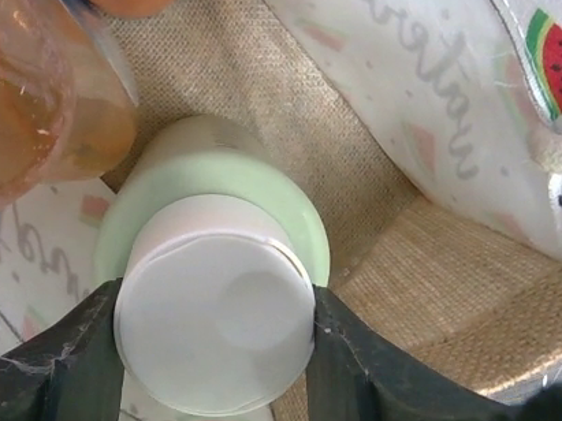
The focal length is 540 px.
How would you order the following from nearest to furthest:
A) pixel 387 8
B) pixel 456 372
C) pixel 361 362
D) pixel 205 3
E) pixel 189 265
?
pixel 361 362 < pixel 189 265 < pixel 456 372 < pixel 387 8 < pixel 205 3

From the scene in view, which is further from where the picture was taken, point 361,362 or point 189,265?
point 189,265

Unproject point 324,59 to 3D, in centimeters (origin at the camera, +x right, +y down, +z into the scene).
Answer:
(1.9, -6.8, 25.0)

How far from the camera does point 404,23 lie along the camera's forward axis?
184 millimetres

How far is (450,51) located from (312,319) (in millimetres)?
103

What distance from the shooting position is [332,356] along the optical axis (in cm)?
10.1

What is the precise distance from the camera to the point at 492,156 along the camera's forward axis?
0.189 meters

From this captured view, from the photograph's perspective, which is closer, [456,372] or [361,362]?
[361,362]

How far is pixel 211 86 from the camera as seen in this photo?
0.258 meters

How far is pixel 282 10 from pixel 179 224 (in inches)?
6.02

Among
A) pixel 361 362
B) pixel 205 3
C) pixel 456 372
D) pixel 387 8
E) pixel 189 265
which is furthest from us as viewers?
pixel 205 3

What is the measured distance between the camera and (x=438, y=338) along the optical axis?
17.6 cm

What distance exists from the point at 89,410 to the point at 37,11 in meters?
0.075

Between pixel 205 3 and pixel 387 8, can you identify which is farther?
pixel 205 3

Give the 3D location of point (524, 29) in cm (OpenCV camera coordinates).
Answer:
(6.2, -4.6, 14.7)

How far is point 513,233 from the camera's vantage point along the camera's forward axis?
7.71 inches

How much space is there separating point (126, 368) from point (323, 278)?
0.196ft

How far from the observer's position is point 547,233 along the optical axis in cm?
17.6

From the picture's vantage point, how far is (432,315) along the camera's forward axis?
0.187m

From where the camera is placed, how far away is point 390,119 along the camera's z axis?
24.8 centimetres

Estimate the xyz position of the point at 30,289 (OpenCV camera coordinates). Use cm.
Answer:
(-8.1, 2.5, 16.5)

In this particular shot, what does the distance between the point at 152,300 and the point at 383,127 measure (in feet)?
0.571

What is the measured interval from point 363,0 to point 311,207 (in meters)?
0.082
